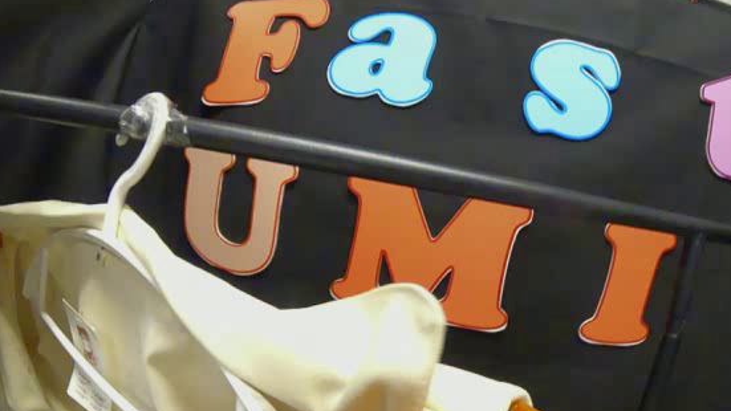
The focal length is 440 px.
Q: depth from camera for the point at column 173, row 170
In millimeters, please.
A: Looking through the camera, the point at column 173, row 170 is about 1077 mm away.
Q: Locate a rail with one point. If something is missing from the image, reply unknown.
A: column 433, row 175
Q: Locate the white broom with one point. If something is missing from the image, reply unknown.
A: unknown
